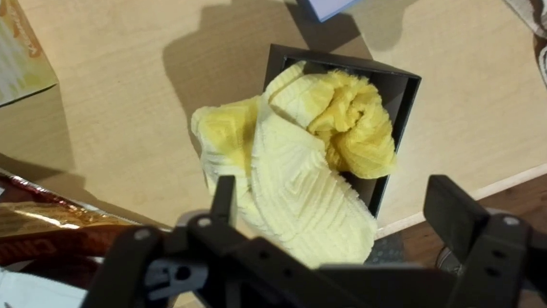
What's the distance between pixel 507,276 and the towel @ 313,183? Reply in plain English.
A straight line from pixel 507,276 to the towel @ 313,183 would be 9.4 inches long.

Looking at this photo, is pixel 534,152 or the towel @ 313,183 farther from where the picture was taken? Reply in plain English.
Between pixel 534,152 and the towel @ 313,183, the more distant from the lens is pixel 534,152.

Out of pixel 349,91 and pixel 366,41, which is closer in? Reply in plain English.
Comparing pixel 349,91 and pixel 366,41, the smaller distance from the camera belongs to pixel 349,91.

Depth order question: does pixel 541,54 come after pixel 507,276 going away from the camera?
yep

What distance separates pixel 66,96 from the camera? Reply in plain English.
Along the camera's viewing axis, pixel 66,96 is 15.0 inches out.

